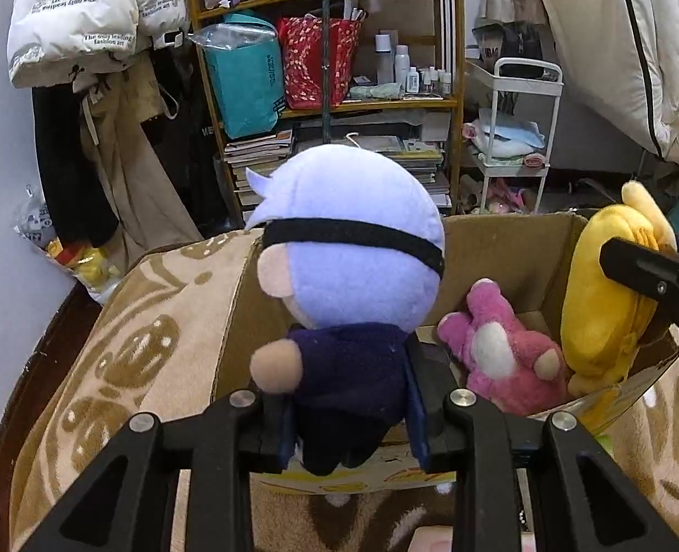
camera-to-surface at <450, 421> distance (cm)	7.5
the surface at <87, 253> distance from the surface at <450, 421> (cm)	103.6
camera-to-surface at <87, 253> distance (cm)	78.0
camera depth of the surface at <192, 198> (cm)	98.9
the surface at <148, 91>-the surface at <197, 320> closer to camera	surface at <197, 320>
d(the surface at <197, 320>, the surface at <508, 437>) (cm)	32.1
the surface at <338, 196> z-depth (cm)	8.6
